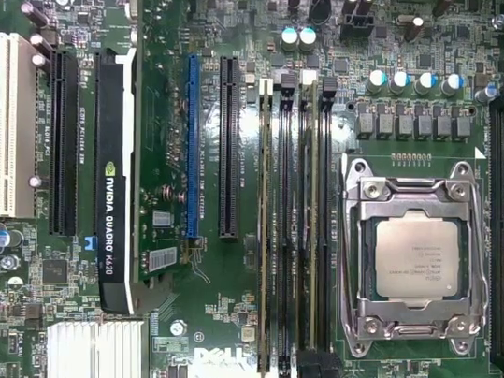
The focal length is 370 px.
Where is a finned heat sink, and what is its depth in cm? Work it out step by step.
Position in the image: (94, 366)
Edges: (47, 368), (141, 368)
Span in pixels = 141 - 47 = 94 px
Physical span ≈ 4.3 cm
Distance = focal length * physical span / span in pixels = 370 * 4.3 / 94 = 16.9 cm
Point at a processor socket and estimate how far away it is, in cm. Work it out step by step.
Position in the image: (417, 259)
Edges: (339, 256), (483, 256)
Span in pixels = 483 - 339 = 144 px
Physical span ≈ 7.6 cm
Distance = focal length * physical span / span in pixels = 370 * 7.6 / 144 = 19.5 cm
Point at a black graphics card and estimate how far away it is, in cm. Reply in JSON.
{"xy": [116, 183], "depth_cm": 11.9}
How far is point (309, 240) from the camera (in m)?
0.191
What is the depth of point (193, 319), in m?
0.188
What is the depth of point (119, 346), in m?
0.177
